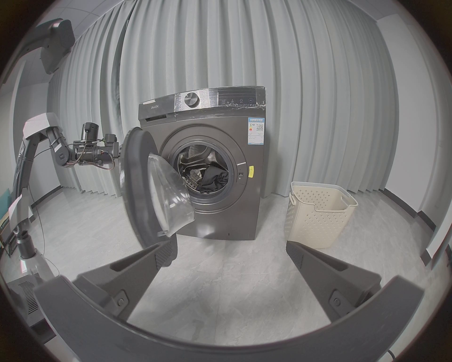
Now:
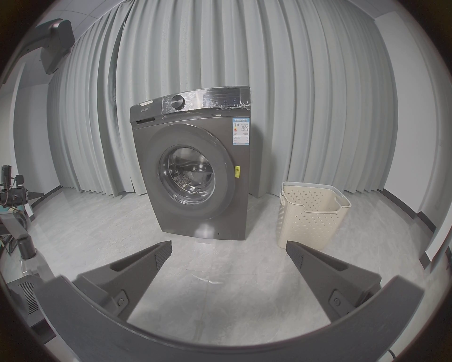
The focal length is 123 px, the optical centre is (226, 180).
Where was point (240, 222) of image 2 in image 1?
[251, 222]
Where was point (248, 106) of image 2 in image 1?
[264, 106]
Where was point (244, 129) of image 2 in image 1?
[259, 129]
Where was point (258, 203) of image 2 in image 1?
[264, 202]
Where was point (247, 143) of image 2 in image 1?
[262, 143]
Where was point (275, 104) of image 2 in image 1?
[282, 104]
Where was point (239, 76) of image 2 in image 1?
[246, 76]
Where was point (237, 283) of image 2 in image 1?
[250, 282]
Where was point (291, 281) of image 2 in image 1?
[302, 279]
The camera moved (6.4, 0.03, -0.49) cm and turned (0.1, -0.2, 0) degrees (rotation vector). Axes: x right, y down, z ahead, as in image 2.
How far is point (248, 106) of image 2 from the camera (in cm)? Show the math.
Match in image 1: (264, 106)
Lens distortion: too large to triangulate
Estimated depth ≈ 42.6 cm
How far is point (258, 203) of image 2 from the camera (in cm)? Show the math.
Match in image 1: (264, 202)
Lens distortion: small
Without the rotation = (264, 202) rotated by (-0.1, 0.2, 0) degrees = (264, 202)
Disparity in x = 264 − 258 = 6 px, too small to triangulate
Estimated depth ≈ 114.3 cm
